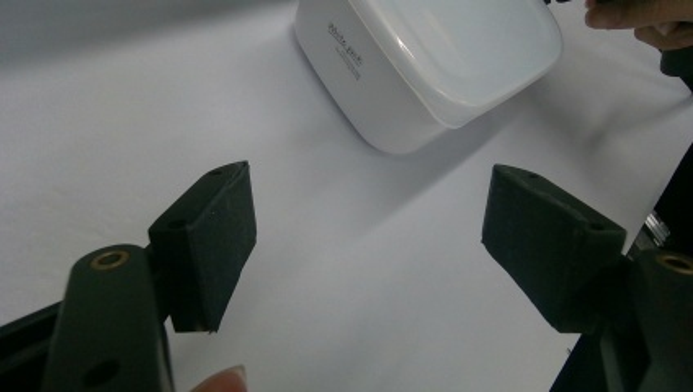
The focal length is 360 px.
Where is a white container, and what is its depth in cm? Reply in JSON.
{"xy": [419, 61], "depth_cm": 14.3}
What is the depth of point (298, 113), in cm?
18.8
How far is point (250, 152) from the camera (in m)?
0.170
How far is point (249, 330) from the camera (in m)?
0.143
